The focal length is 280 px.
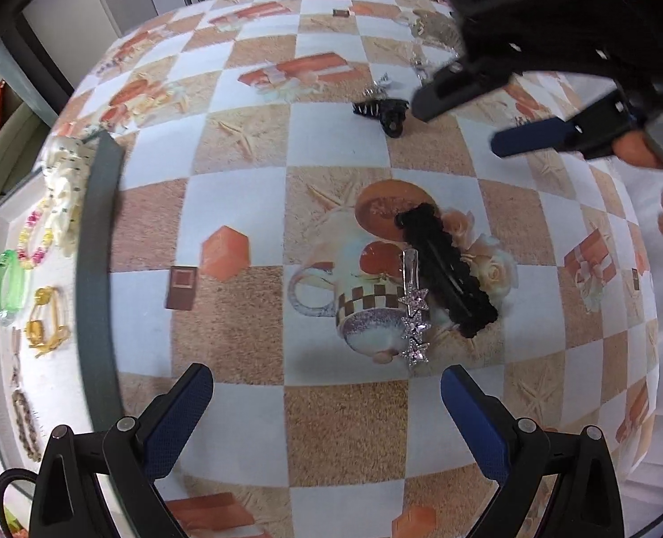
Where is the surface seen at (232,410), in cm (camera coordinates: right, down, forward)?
(-5.3, 7.5, 12.5)

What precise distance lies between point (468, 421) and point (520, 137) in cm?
15.6

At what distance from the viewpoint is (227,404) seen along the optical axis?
0.126 m

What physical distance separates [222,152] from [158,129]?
0.075 meters

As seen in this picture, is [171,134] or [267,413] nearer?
[267,413]

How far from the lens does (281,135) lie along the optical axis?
0.170 m

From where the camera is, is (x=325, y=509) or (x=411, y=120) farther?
(x=411, y=120)

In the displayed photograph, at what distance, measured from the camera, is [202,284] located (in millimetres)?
142

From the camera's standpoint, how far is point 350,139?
17.1 cm

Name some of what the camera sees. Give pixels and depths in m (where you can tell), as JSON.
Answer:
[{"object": "long black hair clip", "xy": [446, 272], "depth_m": 0.144}, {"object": "braided cord", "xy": [24, 423]}, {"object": "bead bracelet", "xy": [35, 241]}, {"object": "green bangle", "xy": [9, 286]}, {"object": "scrunchie", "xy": [67, 178]}, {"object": "yellow hair tie", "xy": [46, 320]}]

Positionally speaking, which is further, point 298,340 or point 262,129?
point 262,129

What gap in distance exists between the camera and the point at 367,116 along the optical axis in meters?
0.176

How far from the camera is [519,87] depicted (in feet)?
0.710

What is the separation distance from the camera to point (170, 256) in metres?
0.145

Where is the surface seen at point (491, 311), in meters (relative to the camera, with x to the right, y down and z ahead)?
(0.090, 0.023, 0.134)

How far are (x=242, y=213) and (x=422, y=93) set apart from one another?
117 millimetres

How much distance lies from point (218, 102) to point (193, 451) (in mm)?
246

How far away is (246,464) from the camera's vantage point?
0.118 metres
